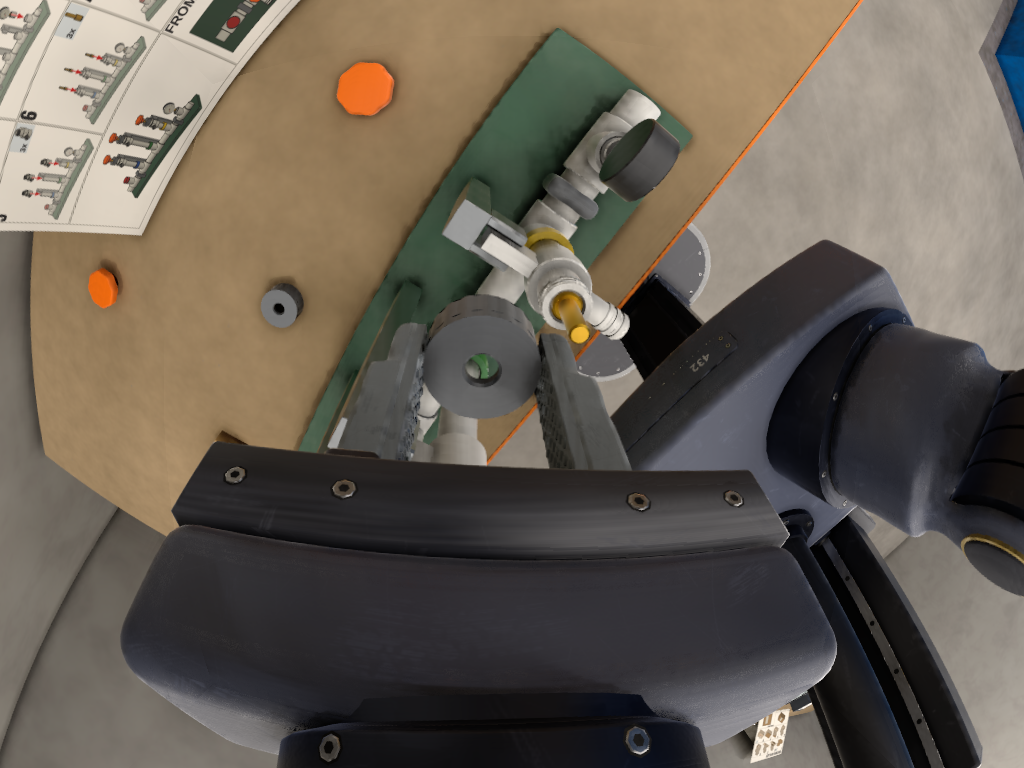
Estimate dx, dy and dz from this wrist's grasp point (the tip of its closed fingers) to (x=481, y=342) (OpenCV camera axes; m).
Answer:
(0.001, -0.002, -0.020)

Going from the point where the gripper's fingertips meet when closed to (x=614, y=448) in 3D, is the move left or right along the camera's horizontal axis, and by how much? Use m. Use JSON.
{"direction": "right", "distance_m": 0.036}

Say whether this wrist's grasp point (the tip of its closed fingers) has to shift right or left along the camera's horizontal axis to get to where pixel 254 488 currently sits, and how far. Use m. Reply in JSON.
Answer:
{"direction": "left", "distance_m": 0.032}

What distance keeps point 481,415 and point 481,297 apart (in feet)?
0.138

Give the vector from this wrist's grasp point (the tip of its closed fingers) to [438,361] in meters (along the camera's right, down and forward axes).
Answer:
(-0.013, 0.004, -0.017)

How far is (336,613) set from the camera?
1.91 inches

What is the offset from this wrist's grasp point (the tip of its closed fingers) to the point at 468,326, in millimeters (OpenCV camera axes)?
(-3, -7, -23)

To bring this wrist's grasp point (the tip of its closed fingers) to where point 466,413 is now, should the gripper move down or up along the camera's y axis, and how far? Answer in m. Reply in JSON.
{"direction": "down", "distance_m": 0.022}

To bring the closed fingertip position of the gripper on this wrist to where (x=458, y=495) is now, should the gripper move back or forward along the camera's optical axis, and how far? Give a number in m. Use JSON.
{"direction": "back", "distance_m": 0.092}

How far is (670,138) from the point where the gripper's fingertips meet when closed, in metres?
0.173

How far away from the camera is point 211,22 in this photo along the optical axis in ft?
0.689

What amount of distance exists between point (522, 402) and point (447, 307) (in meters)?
0.043

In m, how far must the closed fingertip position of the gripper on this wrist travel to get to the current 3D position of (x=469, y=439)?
0.099

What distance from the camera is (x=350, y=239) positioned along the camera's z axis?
0.378m

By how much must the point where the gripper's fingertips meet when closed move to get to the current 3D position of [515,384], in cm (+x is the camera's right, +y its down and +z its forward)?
(1.2, 1.2, -1.0)

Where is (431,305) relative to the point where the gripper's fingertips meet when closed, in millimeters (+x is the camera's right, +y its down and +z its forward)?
(-63, -61, 237)

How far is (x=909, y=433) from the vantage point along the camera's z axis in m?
0.182

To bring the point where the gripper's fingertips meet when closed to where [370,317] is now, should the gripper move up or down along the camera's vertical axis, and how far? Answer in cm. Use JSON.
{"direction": "up", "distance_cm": 5.1}

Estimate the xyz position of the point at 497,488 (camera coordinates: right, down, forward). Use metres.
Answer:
(-0.002, 0.018, 0.074)

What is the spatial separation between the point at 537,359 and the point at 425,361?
37 millimetres
